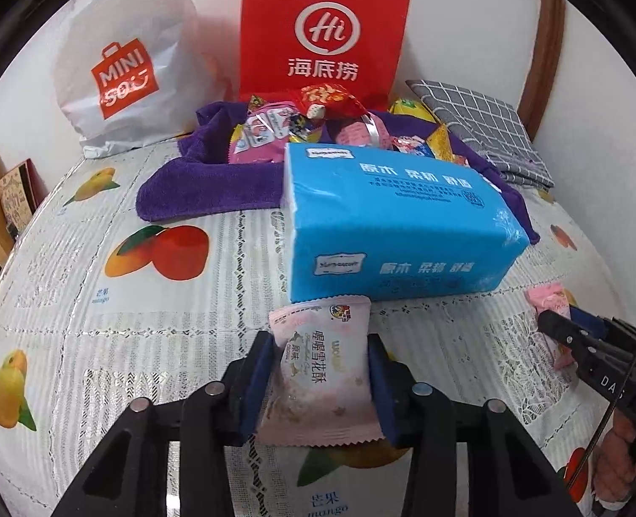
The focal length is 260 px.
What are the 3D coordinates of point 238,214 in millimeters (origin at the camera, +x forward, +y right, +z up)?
(189, -60, 34)

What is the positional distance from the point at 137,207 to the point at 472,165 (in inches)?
14.26

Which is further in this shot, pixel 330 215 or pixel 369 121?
pixel 369 121

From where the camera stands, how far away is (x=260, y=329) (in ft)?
0.422

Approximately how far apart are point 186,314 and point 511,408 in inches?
7.80

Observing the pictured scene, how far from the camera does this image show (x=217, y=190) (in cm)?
17.4

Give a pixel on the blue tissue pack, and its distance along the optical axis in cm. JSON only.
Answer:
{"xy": [390, 226], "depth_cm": 11.1}

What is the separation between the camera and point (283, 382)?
96 mm

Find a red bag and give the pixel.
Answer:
(325, 40)

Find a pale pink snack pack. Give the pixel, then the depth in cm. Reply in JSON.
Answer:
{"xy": [320, 377], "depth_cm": 9.5}

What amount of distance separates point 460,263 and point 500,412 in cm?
9.7

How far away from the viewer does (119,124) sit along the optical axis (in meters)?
0.236

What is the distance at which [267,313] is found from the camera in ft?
0.446

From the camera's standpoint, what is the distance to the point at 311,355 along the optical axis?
0.103 m

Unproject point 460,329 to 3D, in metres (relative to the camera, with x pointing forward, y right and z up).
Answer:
(0.141, 0.089, -0.043)

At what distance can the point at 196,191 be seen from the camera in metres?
0.169

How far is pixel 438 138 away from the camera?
23.7 centimetres

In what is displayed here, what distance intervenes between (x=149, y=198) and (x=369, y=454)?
21.0 centimetres

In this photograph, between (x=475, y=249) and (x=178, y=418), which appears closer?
(x=178, y=418)

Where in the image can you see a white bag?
[124, 65]

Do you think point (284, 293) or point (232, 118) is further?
point (232, 118)
